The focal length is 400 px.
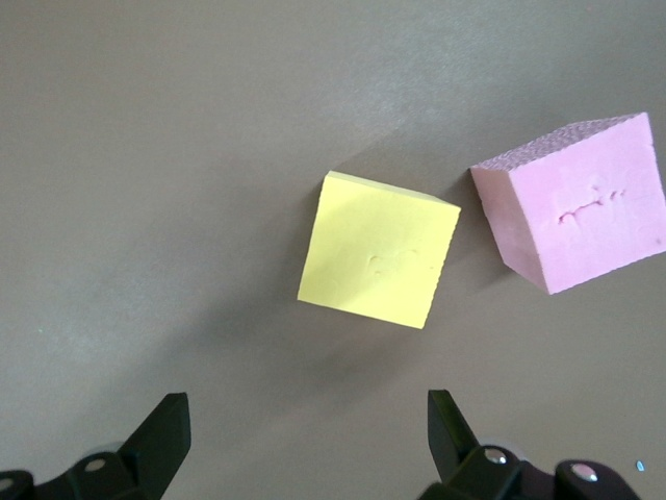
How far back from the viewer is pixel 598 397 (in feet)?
0.856

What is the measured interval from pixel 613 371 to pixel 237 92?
0.946ft

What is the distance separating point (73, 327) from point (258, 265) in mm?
133

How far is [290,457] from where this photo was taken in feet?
0.918

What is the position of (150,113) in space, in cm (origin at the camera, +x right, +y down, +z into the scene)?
(-10.6, -7.9, 22.9)

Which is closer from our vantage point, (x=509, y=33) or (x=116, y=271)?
(x=509, y=33)

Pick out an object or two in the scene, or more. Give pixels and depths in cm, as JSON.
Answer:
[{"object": "yellow block", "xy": [379, 249], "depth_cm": 18.3}]

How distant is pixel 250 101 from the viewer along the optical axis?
226 millimetres

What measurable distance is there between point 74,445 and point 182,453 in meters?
0.205

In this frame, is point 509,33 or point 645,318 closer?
point 509,33

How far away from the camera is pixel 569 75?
0.712 feet

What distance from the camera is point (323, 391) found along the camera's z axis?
26.7 centimetres

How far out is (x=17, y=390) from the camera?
0.275 meters

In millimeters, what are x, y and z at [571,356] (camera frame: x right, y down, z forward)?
(151, 67, 255)

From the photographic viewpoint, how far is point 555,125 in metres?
0.223

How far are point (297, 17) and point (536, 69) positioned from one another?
133 millimetres

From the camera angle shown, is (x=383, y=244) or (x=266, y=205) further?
(x=266, y=205)

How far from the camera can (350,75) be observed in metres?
0.221
